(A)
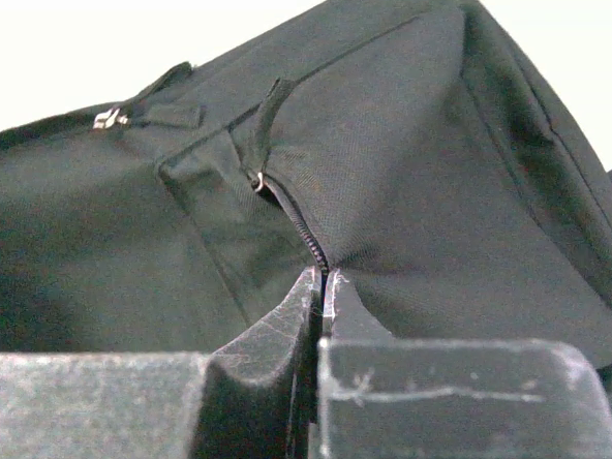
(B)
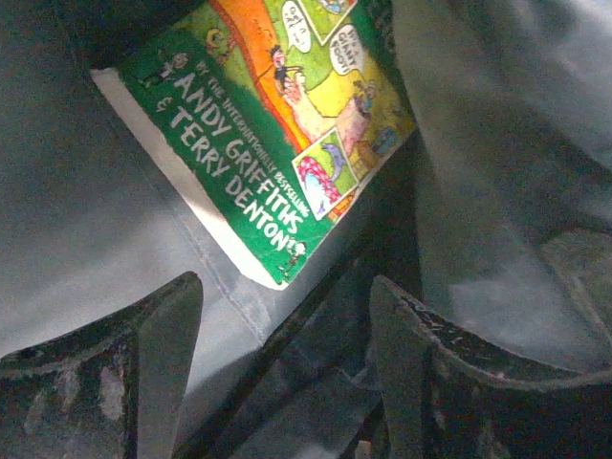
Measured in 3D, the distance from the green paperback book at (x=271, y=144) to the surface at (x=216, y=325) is 0.100 meters.
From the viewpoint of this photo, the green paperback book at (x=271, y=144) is 0.200 meters away.
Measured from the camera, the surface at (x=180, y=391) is 0.120 meters away.
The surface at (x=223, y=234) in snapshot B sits 0.195 meters from the camera.
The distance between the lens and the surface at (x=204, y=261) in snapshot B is 0.209 meters.
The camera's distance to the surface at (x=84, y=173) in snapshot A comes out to 0.308 meters.
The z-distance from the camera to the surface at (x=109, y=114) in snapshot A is 0.324 meters.
